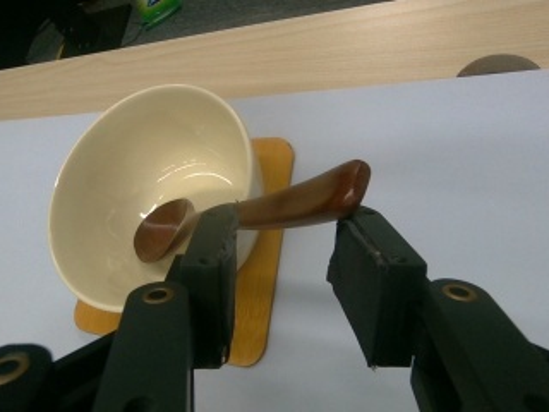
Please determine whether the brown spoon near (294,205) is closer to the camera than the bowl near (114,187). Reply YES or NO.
YES.
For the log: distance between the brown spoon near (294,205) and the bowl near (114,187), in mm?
Around 163 millimetres, point to point.
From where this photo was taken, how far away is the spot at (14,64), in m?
It's 1.265 metres away.
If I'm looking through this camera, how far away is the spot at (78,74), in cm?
I'd estimate 38.0 centimetres.
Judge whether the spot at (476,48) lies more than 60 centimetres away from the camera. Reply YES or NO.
NO.
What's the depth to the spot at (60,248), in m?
Close to 0.190 metres.
